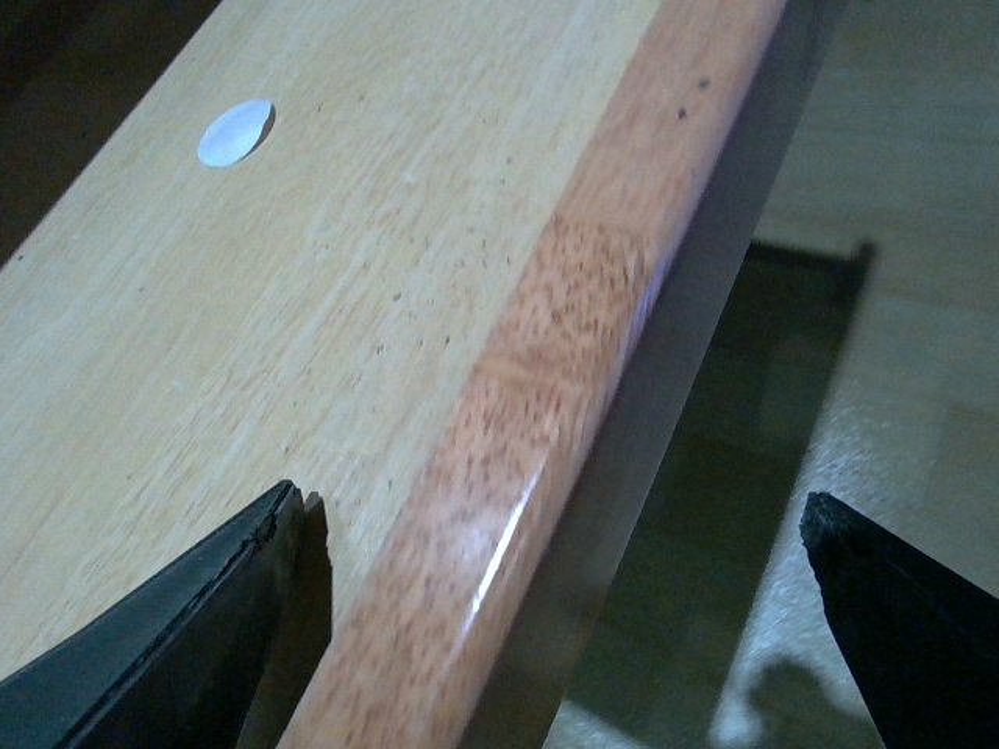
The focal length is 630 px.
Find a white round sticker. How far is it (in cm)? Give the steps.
Pixel: (236, 133)
Opposite edges: (200, 162), (272, 105)
Size in pixels = √((272 − 200)² + (162 − 105)²) = 92 px
True size ≈ 2.4 cm
Depth = focal length × true size / size in pixels = 630 × 2.4 / 92 = 16.4 cm
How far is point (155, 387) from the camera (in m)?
0.13
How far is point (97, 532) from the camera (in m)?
0.12
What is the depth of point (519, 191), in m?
0.12
